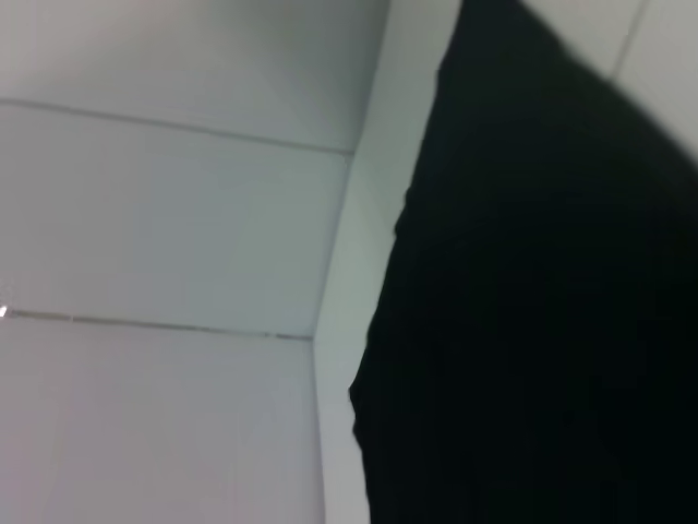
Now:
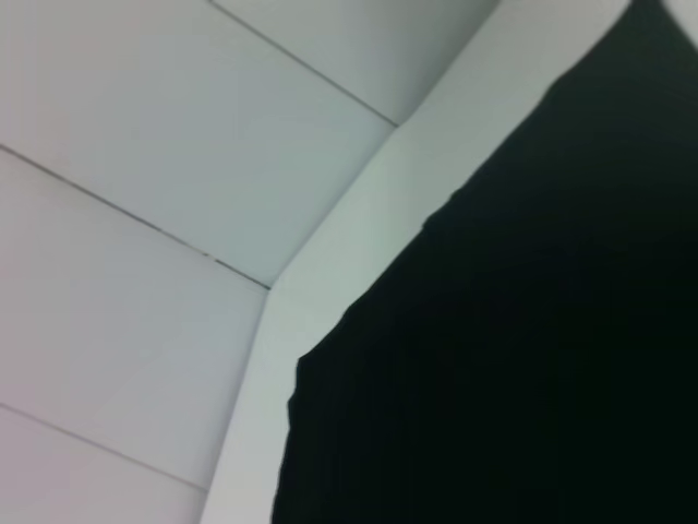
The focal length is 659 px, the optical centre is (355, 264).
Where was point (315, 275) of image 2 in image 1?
[340, 311]
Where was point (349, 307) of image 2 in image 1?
[369, 327]
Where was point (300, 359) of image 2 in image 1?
[350, 389]
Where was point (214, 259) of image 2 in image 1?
[254, 334]
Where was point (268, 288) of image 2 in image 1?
[311, 339]
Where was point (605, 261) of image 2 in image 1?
[513, 208]
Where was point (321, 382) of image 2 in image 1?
[370, 402]
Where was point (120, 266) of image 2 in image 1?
[176, 375]
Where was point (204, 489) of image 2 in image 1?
out of view
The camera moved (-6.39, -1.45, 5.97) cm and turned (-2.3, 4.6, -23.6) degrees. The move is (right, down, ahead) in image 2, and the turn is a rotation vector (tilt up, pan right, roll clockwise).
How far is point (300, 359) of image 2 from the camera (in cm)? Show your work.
Match in image 1: (350, 389)
Lens distortion: small
Corrected for the turn = (350, 389) rotated by (2.3, -4.6, 23.6) degrees = (254, 340)
Shift in x = 254 - 300 = -46 px
Pixels from centre = 254 - 355 = -101 px
Depth = (focal length × move right - pixels from centre × move ahead) / shift = (659 × (-6.39) - (-101) × 5.97) / (-46) = (-4211.01 - (-602.97)) / (-46) = -3608.04 / (-46) = 78.4 cm
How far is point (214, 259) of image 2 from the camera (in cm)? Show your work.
Match in image 1: (254, 334)
Lens distortion: small
Corrected for the turn = (254, 334) rotated by (2.3, -4.6, 23.6) degrees = (186, 251)
Shift in x = 186 - 214 = -28 px
Pixels from centre = 186 - 355 = -169 px
Depth = (focal length × move right - pixels from centre × move ahead) / shift = (659 × (-6.39) - (-169) × 5.97) / (-28) = (-4211.01 - (-1008.93)) / (-28) = -3202.08 / (-28) = 114.4 cm
